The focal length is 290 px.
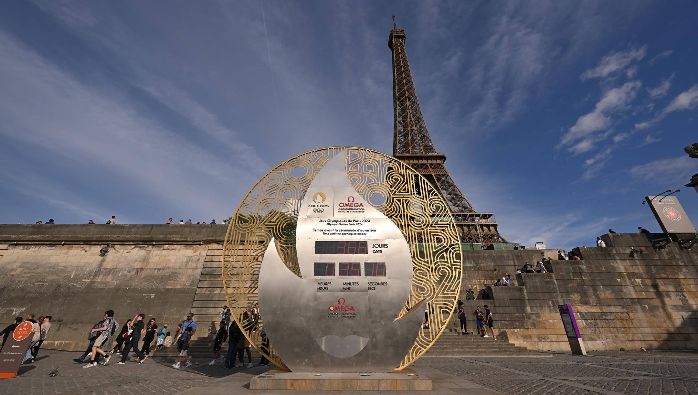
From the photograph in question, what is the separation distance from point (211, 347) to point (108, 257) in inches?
344

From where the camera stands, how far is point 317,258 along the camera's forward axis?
6.47m

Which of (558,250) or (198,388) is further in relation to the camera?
(558,250)

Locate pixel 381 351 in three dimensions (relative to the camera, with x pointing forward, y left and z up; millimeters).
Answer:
(6066, -676, -3173)

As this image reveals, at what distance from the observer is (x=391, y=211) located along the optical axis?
762 centimetres

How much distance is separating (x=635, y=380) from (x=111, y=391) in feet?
35.6

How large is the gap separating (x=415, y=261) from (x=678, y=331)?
1665cm

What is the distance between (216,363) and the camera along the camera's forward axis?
10031mm

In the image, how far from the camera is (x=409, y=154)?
37.1 metres

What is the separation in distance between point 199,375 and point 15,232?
711 inches

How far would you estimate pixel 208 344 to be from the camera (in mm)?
12445

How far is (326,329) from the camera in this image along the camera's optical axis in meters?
6.09

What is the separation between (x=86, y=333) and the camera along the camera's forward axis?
1341cm

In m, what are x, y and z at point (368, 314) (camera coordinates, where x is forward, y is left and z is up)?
(6.17, -0.41, -2.45)

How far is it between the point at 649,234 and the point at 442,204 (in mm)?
17039

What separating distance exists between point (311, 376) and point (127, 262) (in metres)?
15.1

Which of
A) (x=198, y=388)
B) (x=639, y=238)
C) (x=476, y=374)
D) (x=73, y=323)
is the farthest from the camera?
(x=639, y=238)

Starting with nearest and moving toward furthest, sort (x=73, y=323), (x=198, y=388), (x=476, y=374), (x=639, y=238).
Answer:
(x=198, y=388)
(x=476, y=374)
(x=73, y=323)
(x=639, y=238)

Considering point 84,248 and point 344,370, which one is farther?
point 84,248

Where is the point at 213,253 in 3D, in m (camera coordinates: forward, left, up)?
(15.95, 7.34, -3.05)

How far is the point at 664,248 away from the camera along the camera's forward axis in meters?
16.1

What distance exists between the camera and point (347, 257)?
6.50m

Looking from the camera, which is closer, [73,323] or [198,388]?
[198,388]
